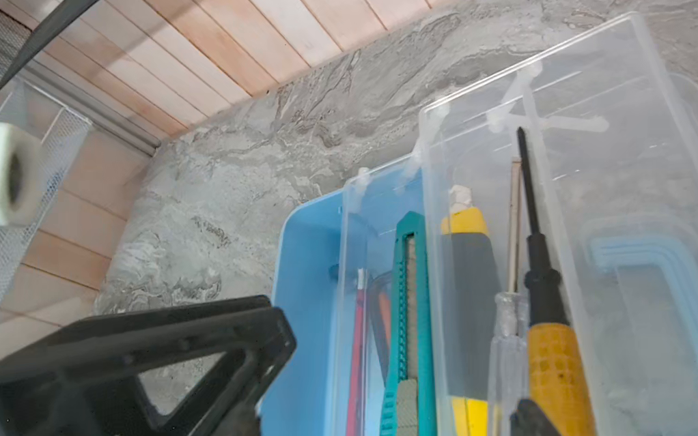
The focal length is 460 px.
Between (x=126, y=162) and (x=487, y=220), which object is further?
(x=126, y=162)

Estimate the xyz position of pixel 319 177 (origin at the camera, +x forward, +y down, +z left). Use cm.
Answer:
(53.6, -4.8, 3.4)

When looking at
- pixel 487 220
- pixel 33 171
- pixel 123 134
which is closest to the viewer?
pixel 33 171

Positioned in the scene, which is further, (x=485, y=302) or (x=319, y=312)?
(x=319, y=312)

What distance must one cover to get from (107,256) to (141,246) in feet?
0.567

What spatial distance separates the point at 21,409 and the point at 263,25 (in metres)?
0.601

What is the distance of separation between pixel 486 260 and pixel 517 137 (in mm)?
67

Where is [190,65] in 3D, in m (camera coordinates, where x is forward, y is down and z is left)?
(0.738, -0.234, 0.255)

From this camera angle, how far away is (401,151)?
1.523 ft

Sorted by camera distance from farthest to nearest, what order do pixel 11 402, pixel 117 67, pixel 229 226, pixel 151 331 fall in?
pixel 117 67 → pixel 229 226 → pixel 151 331 → pixel 11 402

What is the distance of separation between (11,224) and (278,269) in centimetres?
24.4

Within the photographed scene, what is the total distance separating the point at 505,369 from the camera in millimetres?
199

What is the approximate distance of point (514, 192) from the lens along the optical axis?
0.753 feet

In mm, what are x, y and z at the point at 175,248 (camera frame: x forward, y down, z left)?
(677, 36, 244)

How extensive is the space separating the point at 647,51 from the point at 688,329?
0.506 feet

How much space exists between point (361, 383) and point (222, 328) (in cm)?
24.8

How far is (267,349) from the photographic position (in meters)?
0.156

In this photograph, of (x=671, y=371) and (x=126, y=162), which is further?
(x=126, y=162)

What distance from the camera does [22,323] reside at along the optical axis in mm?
762

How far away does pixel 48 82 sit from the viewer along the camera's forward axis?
0.762 m

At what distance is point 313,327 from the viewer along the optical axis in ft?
1.346

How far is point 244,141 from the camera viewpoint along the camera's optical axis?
2.246 feet

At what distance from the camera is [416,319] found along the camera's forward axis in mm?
284
